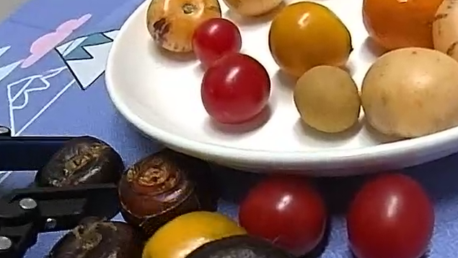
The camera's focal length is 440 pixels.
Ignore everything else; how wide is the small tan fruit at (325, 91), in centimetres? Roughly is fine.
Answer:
It measures about 3 cm.
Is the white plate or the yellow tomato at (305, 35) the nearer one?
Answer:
I'd say the yellow tomato.
